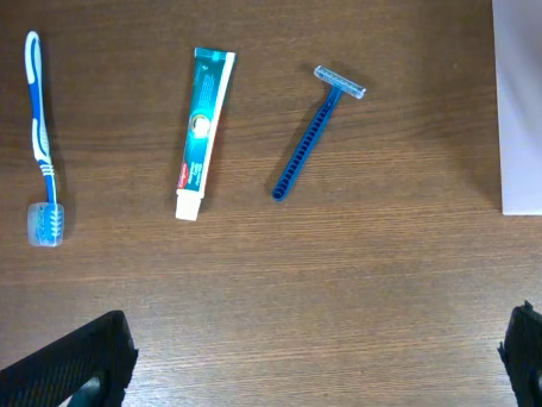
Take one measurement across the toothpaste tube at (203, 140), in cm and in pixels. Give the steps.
Real size ≈ 14.4 cm
Edge pixels: (194, 219), (215, 50)
Size in pixels = √((215 − 194)² + (219 − 50)²) = 170 px
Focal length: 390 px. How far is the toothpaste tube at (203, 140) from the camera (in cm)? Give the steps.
Depth = focal length × real size ÷ size in pixels = 390 × 14.4 ÷ 170 = 33.0 cm
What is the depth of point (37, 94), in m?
0.33
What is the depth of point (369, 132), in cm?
32.3
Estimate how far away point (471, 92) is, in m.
0.32
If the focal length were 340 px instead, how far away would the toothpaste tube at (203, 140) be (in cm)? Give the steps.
Depth = focal length × real size ÷ size in pixels = 340 × 14.4 ÷ 170 = 28.8 cm
